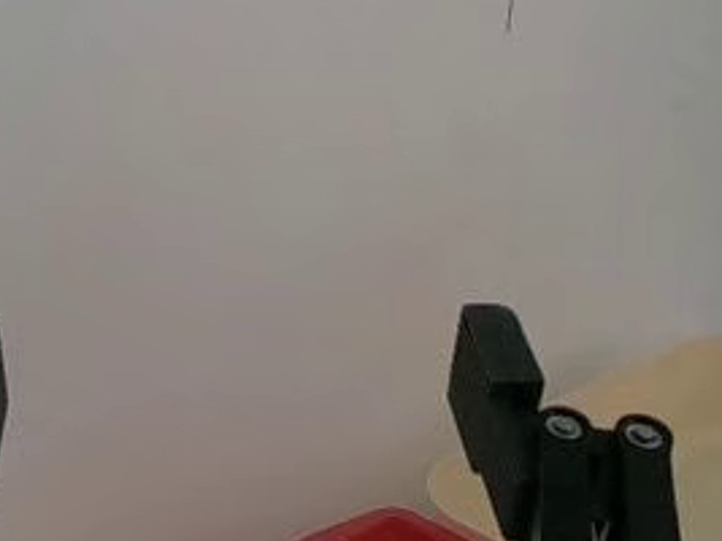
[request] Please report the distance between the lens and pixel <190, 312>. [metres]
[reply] 0.558 metres
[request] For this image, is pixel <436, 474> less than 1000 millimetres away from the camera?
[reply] yes
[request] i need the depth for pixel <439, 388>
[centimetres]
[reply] 71.4 centimetres
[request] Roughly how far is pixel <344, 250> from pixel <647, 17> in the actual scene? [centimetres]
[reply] 32.8 centimetres
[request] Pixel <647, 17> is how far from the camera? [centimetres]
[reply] 80.5 centimetres
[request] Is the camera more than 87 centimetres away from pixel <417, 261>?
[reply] no
